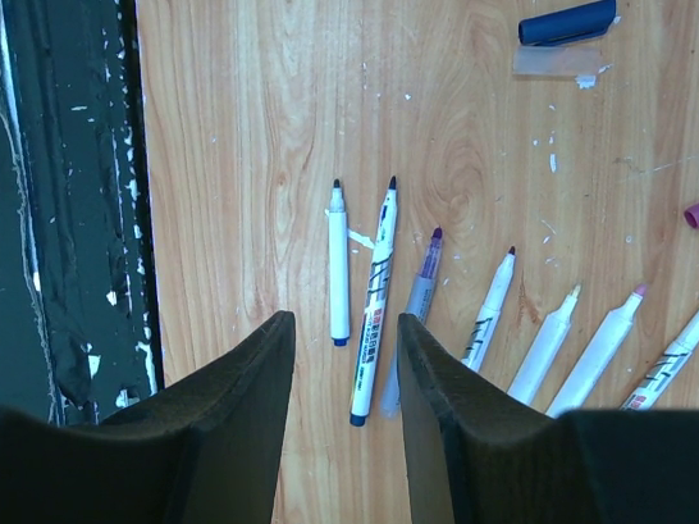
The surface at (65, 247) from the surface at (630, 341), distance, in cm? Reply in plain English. The segment joining the surface at (65, 247) and the surface at (630, 341) has a length of 31.2 cm.
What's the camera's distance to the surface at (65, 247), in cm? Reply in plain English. From the look of it, the surface at (65, 247) is 28.6 cm from the camera.
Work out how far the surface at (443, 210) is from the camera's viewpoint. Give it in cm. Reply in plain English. Looking through the camera, the surface at (443, 210) is about 25.3 cm away.
